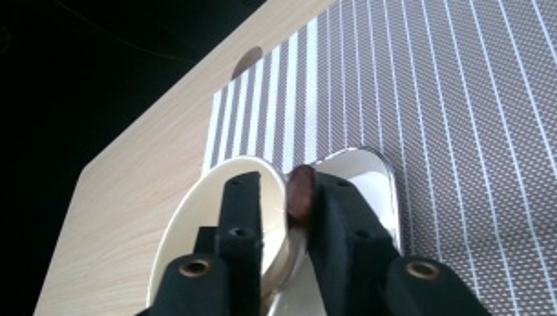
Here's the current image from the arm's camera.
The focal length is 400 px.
Input: Say the depth of the point at (x=265, y=108).
A. 35.7 cm
B. 159.8 cm
C. 75.5 cm
D. 16.8 cm
Output: A. 35.7 cm
Input: Would you say the point at (x=444, y=145) or the point at (x=254, y=81) is farther from the camera?
A. the point at (x=444, y=145)
B. the point at (x=254, y=81)
Output: B. the point at (x=254, y=81)
Input: Which has the larger distance to the camera, the point at (x=455, y=203) or the point at (x=382, y=178)?
A. the point at (x=382, y=178)
B. the point at (x=455, y=203)
Output: A. the point at (x=382, y=178)
Input: Find the distance between the point at (x=382, y=178) and the point at (x=444, y=145).
A. 3.6 cm
B. 2.0 cm
C. 1.2 cm
Output: A. 3.6 cm
Input: Work out which of the point at (x=159, y=231) and the point at (x=46, y=221) is closer to the camera.
A. the point at (x=159, y=231)
B. the point at (x=46, y=221)
Output: A. the point at (x=159, y=231)
Input: how far apart the point at (x=455, y=203) and the point at (x=265, y=108)
A. 19.9 cm
B. 29.3 cm
C. 13.6 cm
D. 9.2 cm
Output: A. 19.9 cm
Input: Estimate the distance that separates the point at (x=254, y=81) and the point at (x=159, y=231).
A. 9.1 cm
B. 18.6 cm
Output: B. 18.6 cm
